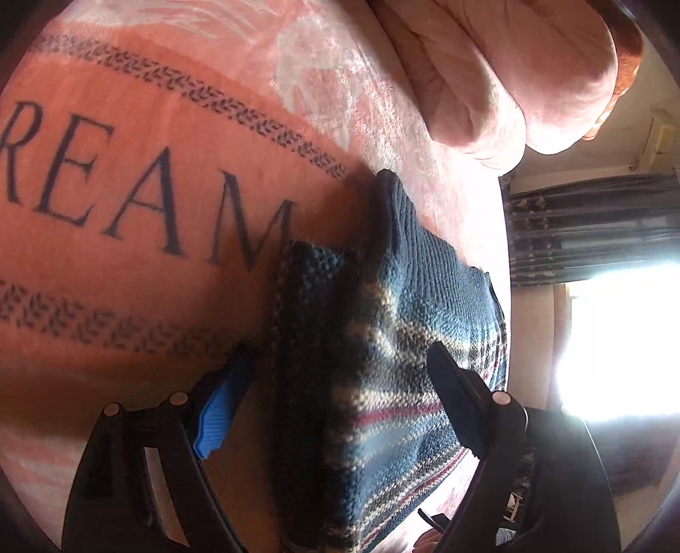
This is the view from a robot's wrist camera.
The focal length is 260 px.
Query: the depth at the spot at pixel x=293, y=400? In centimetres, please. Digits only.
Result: 9.5
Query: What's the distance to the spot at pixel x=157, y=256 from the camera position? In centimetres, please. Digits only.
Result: 7.8
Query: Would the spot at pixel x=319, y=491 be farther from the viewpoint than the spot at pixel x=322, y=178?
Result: No
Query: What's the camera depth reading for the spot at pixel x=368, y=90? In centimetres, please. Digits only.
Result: 19.0
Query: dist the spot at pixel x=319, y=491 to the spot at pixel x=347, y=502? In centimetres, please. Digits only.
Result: 1.5
